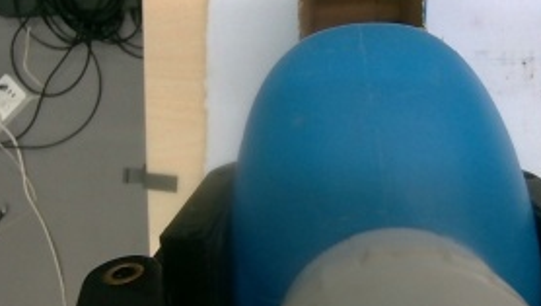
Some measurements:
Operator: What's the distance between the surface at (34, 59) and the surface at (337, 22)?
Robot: Straight line: 116.6 centimetres.
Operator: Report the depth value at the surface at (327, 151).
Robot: That's 7.7 centimetres.
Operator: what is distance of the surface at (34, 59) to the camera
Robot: 135.0 centimetres or so.
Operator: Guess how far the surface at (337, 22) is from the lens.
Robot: Depth: 48.0 centimetres.
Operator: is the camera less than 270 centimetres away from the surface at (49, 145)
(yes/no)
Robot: yes
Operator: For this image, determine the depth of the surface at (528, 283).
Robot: About 7.2 centimetres from the camera.
